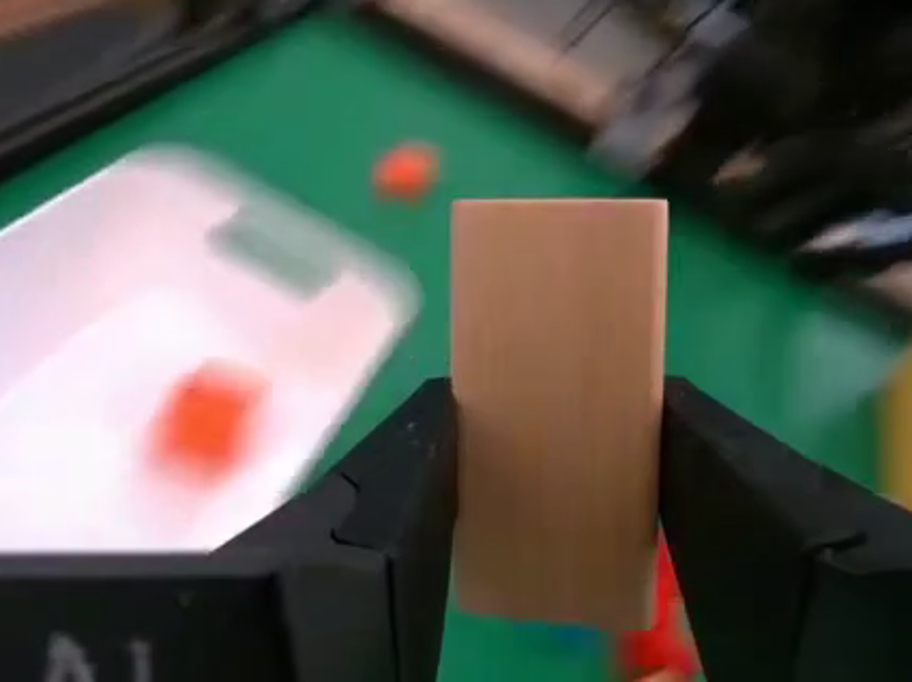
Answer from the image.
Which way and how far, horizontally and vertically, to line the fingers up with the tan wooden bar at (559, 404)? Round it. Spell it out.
zero centimetres to the right / one centimetre up
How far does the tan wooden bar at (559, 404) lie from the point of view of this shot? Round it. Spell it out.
nine centimetres
